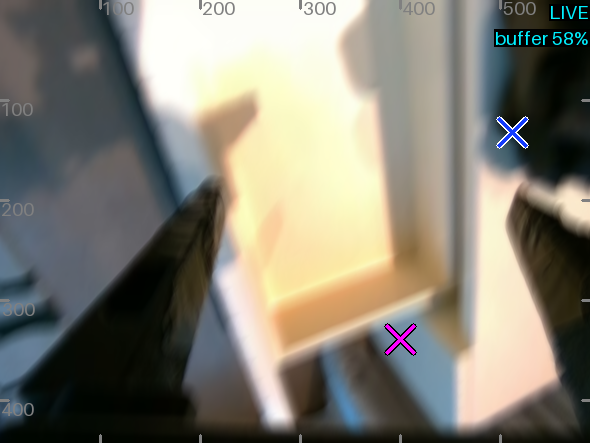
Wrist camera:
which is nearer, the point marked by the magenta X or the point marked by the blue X That would be the point marked by the blue X.
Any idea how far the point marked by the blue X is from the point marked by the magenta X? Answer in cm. I get 26 centimeters.
